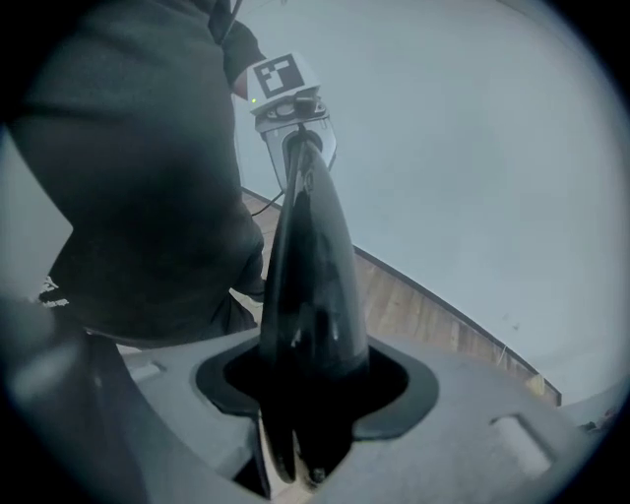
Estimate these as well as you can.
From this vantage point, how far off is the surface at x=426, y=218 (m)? Roughly 0.807 meters.
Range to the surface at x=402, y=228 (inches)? About 37.6 inches from the camera.
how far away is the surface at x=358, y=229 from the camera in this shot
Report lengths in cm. Roughly 118.5 centimeters from the viewpoint.
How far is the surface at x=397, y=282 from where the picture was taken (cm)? That's 116.5 centimeters.
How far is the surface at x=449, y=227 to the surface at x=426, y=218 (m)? Roughly 0.160 meters.
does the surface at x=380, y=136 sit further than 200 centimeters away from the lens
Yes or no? no
